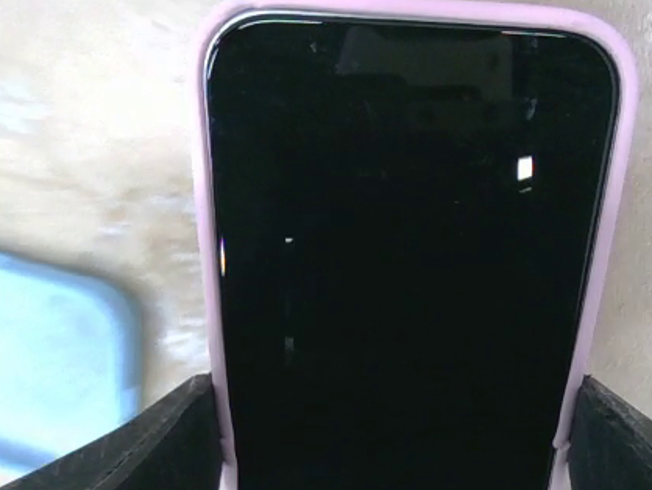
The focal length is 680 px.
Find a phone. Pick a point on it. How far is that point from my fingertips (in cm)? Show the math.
Where the fingertips would meet: at (395, 430), depth ~ 14.8 cm
Phone: at (417, 120), depth ~ 11.3 cm
Forward = object depth - fingertip depth = 11.3 - 14.8 = -3.5 cm
Right of the fingertips ~ 0.4 cm
Down from the fingertips ~ -5.8 cm
Distance = sqrt(forward**2 + right**2 + down**2) = sqrt((-3.5)**2 + 0.4**2 + (-5.8)**2) = 6.8 cm
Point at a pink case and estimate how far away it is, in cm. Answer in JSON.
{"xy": [348, 5], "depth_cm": 10.7}
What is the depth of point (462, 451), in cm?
14.0
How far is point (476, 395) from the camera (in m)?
0.13
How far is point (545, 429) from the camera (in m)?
0.14
